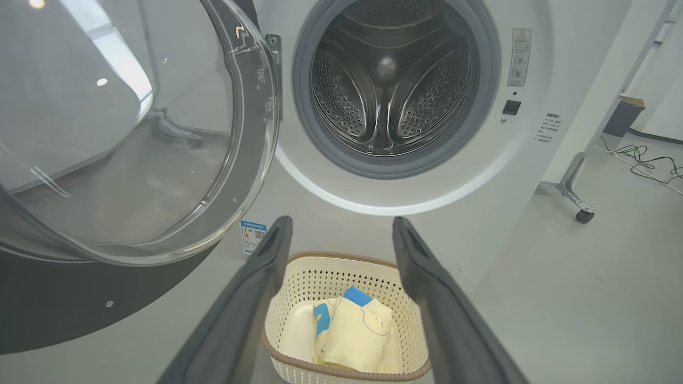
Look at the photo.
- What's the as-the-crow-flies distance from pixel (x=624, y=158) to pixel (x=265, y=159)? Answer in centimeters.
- 252.0 centimeters
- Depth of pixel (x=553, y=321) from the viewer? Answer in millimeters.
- 609 millimeters
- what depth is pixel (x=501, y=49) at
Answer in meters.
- 0.373 meters
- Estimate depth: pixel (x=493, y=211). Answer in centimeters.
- 49.1 centimeters
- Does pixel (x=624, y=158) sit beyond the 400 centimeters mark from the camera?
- nope
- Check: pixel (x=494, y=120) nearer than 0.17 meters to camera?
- nope
